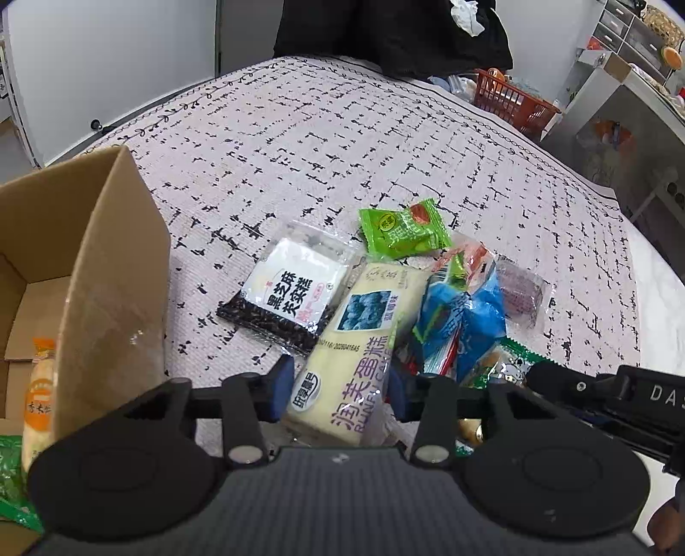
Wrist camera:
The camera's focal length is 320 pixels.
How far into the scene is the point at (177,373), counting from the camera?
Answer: Approx. 163 millimeters
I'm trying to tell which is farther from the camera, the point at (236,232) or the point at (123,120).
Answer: The point at (123,120)
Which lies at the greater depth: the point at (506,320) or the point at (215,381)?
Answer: The point at (506,320)
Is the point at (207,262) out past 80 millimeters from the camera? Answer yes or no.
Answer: Yes
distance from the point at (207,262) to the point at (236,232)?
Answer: Approx. 32 millimeters
